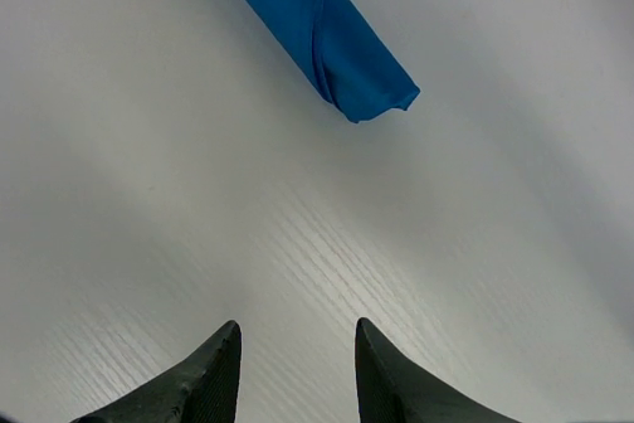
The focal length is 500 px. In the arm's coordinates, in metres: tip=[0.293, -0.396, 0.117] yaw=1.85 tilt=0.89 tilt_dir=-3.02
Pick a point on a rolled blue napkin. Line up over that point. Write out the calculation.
Rolled blue napkin: pixel (322, 35)
Where the gripper would land: (258, 299)
Offset right in the picture ≈ 0.024 m
Offset up in the picture ≈ 0.117 m
Picture right, in the arm's axes = (cos(yaw), sin(yaw)) = (cos(1.85), sin(1.85)) = (-0.276, 0.961)
Picture up, in the arm's axes = (-sin(yaw), cos(yaw)) = (-0.961, -0.276)
Move = offset right · picture right + offset up · picture up = 0.024 · (-0.276, 0.961) + 0.117 · (-0.961, -0.276) = (-0.119, -0.009) m
Goal = tip + move = (0.293, -0.396) + (-0.119, -0.009) = (0.174, -0.405) m
Distance to move = √((-0.119)² + (-0.009)²) = 0.119 m
Lined up before the move (within 0.02 m)? 0.119 ≥ 0.02, so no
